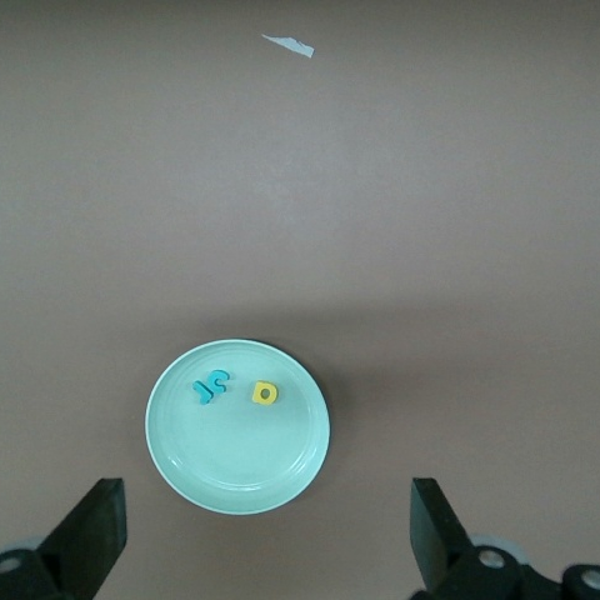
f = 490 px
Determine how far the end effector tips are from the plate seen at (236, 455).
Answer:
398 millimeters
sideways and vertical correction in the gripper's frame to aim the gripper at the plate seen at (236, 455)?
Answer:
left: 61 millimeters / down: 139 millimeters
